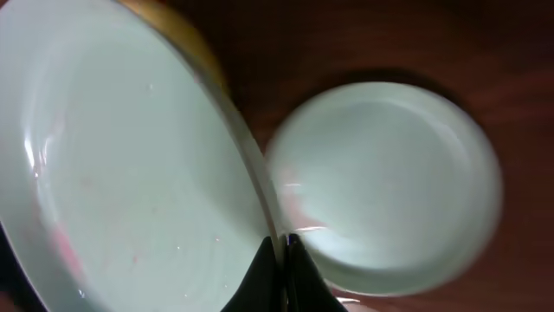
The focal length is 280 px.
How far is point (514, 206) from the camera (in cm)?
23.2
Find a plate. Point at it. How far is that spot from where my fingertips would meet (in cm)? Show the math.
Where the fingertips would meet: at (273, 258), depth: about 9.5 cm
Plate: at (383, 165), depth: about 24.4 cm
Forward = object depth - fingertip depth = 24.4 - 9.5 = 14.9 cm
Right of the fingertips: about 9.5 cm
Down from the fingertips: about -2.6 cm
Total distance = sqrt(forward^2 + right^2 + down^2) = sqrt(14.9^2 + 9.5^2 + (-2.6)^2) = 17.9 cm
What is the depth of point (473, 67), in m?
0.226
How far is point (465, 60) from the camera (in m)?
0.226
